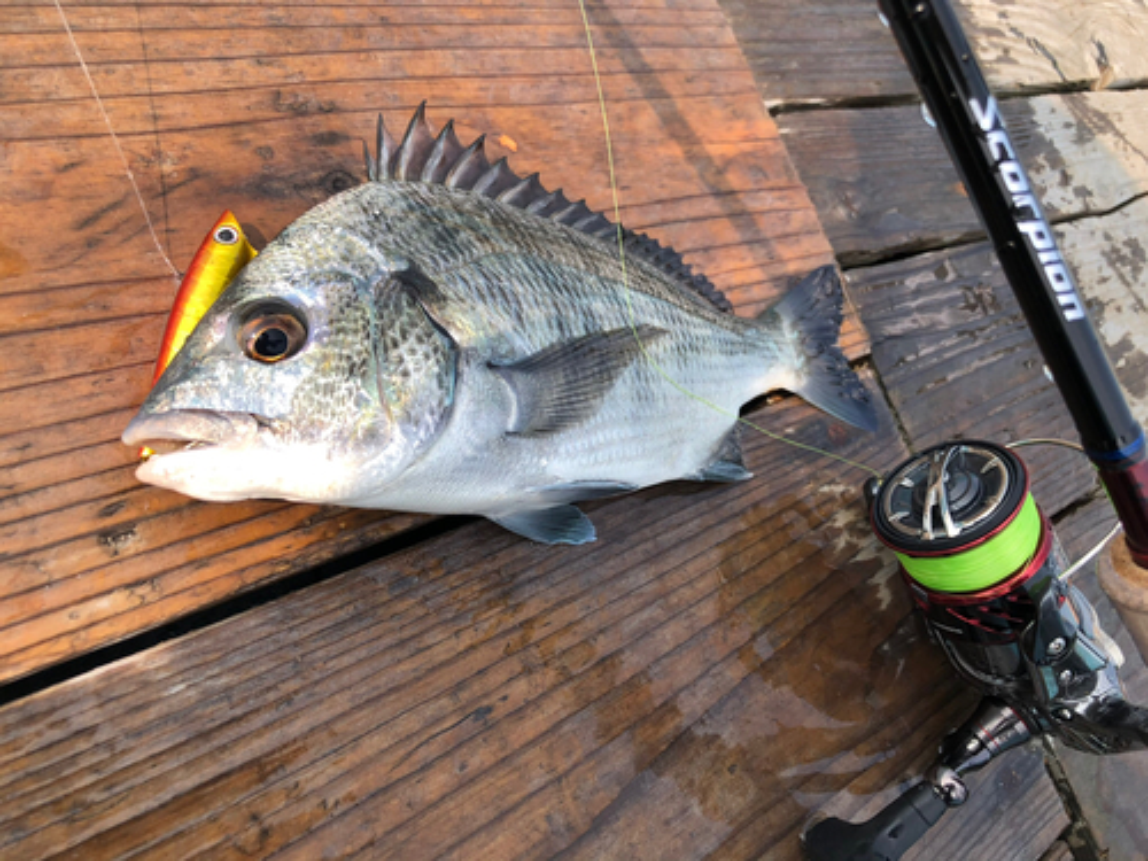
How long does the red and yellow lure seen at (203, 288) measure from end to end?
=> It measures roughly 2.6 in.
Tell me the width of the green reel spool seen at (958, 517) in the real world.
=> Probably around 1.9 in.
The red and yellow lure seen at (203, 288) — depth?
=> Around 9.1 in.
